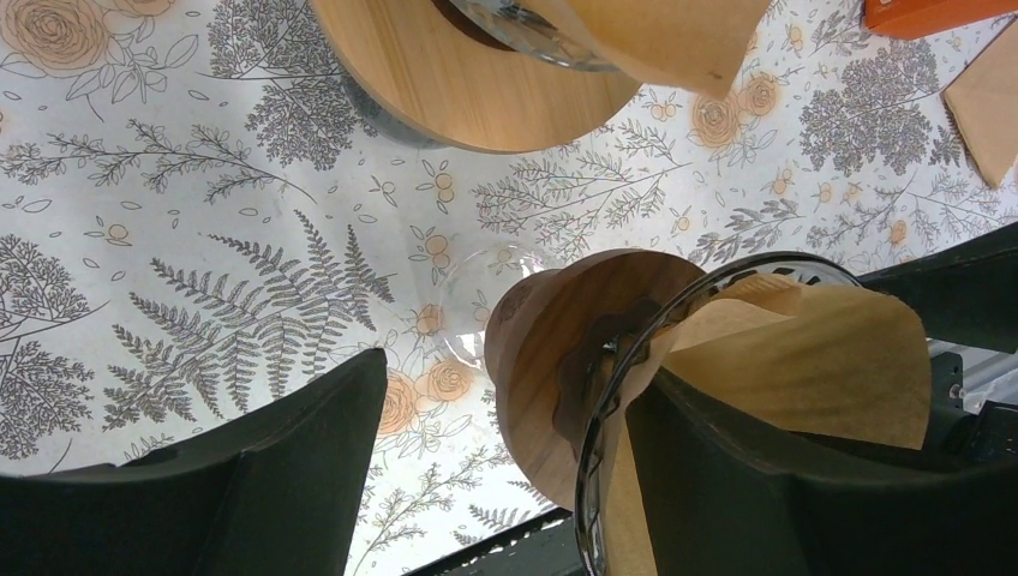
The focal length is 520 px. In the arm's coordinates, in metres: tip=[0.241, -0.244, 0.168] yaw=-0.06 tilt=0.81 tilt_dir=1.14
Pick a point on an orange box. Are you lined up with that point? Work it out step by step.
Orange box: at (896, 24)
Where the gripper would land if lowered straight down: (408, 291)
Gap right in the picture ≈ 0.352 m
Gap up in the picture ≈ 0.182 m
Picture right, in the arm's axes = (cos(yaw), sin(yaw)) = (cos(-0.06), sin(-0.06)) = (0.998, -0.060)
Picture up, in the arm's axes = (-sin(yaw), cos(yaw)) = (0.060, 0.998)
Move = gap right · picture right + gap up · picture up = 0.352 · (0.998, -0.060) + 0.182 · (0.060, 0.998) = (0.362, 0.161) m
Goal = tip + move = (0.241, -0.244) + (0.362, 0.161) = (0.603, -0.083) m
Distance to move = √(0.362² + 0.161²) = 0.396 m
Lined up (within 0.02 m)? 0.396 ≥ 0.02, so no
